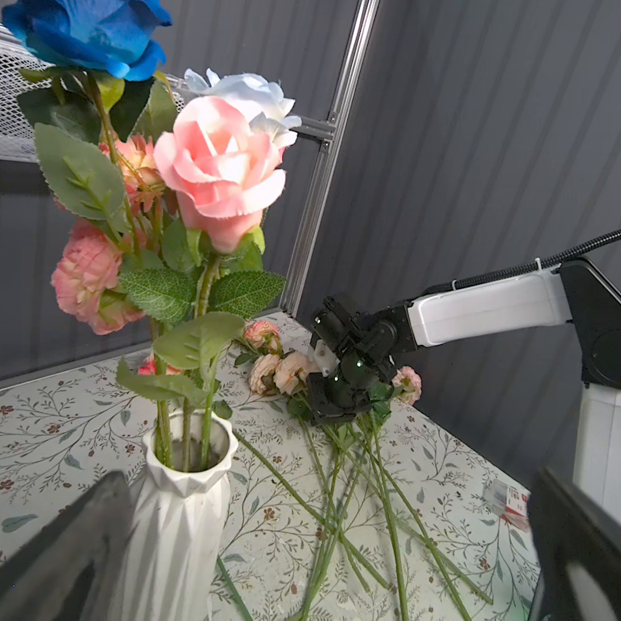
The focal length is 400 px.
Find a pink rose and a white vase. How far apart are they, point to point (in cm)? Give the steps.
Pink rose: pixel (218, 161), depth ≈ 16.6 cm
White vase: pixel (182, 502), depth ≈ 29.5 cm
Difference across the image ≈ 21.2 cm
Depth difference = 29.5 - 16.6 = 12.9 cm
Total distance = √(difference across the image² + depth difference²) = √(21.2² + 12.9²) = 24.8 cm
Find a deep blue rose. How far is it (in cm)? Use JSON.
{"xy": [82, 15], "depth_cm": 18.4}
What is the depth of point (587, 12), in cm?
66.8
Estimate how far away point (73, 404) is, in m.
0.61
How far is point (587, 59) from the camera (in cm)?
67.5
